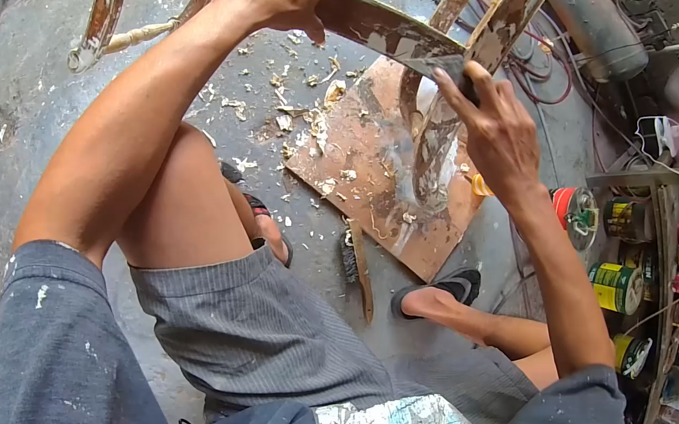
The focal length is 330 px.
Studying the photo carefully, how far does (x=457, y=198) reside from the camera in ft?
2.641

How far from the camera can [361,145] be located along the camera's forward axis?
0.742 metres

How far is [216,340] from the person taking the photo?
26.3 centimetres

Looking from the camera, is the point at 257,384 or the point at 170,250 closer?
the point at 170,250

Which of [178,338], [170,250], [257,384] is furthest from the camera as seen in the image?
[257,384]

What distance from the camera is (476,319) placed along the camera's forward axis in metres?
0.598

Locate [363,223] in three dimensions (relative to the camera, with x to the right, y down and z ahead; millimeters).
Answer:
(53, 26, 734)

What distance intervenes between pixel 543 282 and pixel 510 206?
89 millimetres

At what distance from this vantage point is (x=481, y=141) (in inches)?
12.65

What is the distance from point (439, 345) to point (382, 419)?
0.575 m

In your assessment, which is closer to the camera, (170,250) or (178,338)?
(170,250)

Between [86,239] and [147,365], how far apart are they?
677 millimetres

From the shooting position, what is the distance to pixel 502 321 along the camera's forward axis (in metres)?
0.548

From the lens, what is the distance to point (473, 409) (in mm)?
397

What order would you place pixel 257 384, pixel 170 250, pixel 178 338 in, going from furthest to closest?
1. pixel 257 384
2. pixel 178 338
3. pixel 170 250

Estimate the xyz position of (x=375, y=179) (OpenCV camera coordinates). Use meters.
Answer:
(0.081, -0.074, 0.744)

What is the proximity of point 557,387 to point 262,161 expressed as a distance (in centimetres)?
66.1

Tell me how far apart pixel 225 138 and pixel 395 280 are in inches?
20.08

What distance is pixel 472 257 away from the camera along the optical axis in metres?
0.846

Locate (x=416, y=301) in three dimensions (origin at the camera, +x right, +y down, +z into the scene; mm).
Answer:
(175, 199, 717)

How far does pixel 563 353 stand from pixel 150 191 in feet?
1.370

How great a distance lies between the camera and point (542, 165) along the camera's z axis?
0.926 metres
